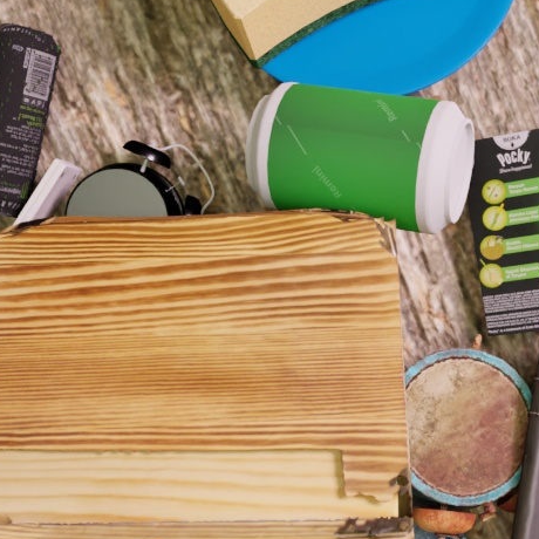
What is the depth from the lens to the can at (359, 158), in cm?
72.3
